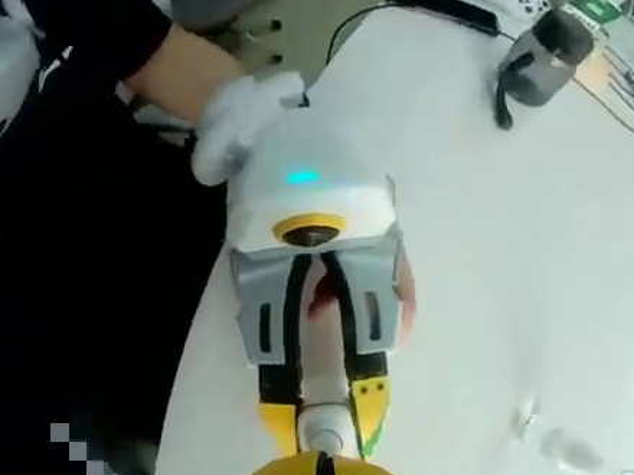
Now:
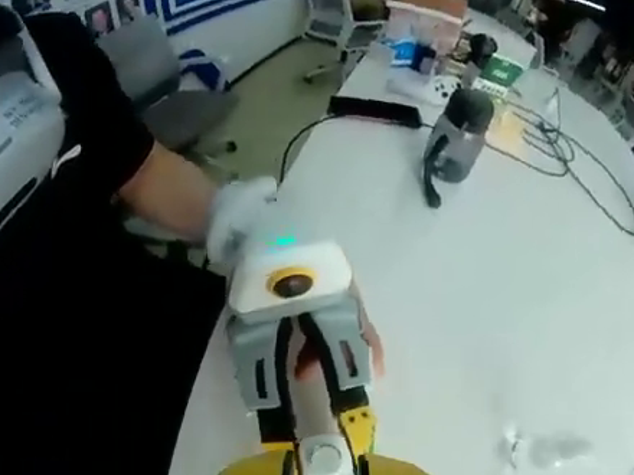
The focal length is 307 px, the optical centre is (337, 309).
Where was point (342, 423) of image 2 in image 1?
[352, 393]
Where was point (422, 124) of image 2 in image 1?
[501, 33]
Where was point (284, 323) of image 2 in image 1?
[301, 258]
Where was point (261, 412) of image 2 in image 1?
[263, 367]
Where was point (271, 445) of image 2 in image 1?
[273, 407]
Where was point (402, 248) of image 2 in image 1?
[459, 170]
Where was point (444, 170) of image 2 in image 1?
[521, 90]
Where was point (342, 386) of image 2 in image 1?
[359, 349]
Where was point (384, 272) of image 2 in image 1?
[433, 195]
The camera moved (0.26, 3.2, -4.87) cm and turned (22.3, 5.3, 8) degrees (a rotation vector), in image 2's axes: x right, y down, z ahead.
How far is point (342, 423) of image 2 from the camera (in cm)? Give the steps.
Match in image 1: (352, 393)
Lens distortion: too large to triangulate
Estimated depth ≈ 18.3 cm
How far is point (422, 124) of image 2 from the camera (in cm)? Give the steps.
Match in image 1: (501, 33)
Lens distortion: too large to triangulate
Estimated depth ≈ 45.4 cm
